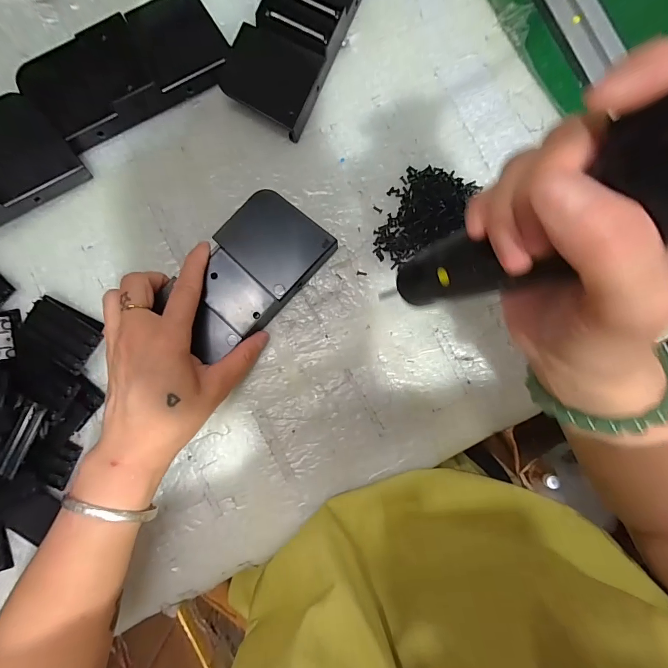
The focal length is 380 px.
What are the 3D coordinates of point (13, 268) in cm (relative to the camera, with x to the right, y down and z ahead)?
(-25.8, -5.3, 28.9)

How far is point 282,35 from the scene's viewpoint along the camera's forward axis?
0.970ft

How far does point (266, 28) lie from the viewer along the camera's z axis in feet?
0.97

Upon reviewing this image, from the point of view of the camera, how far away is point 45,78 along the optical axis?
0.907 feet

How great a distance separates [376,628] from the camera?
171 mm

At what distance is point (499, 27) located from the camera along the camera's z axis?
12.86 inches

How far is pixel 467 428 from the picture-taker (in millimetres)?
302

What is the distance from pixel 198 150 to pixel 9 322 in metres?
0.20

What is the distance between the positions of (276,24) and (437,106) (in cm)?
14.1

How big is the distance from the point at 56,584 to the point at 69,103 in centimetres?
33.0

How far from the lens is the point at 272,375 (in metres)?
0.30

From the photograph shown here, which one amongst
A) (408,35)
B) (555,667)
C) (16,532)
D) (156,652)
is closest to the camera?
(555,667)

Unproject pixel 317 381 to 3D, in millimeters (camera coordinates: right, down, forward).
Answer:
(-14, 38, 299)

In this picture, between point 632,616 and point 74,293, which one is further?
point 74,293

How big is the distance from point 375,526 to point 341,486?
4.0 centimetres

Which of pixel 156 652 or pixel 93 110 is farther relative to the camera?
pixel 156 652

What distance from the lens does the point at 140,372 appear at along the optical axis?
22.8 cm

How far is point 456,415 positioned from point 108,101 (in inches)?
14.35

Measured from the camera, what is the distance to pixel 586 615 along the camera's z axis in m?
0.16

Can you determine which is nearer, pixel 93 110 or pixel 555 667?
pixel 555 667

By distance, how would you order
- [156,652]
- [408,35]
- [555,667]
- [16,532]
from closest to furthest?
[555,667] < [16,532] < [408,35] < [156,652]

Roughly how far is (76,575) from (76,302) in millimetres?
196

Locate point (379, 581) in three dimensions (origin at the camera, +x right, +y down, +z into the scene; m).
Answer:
(0.027, 0.151, 0.228)
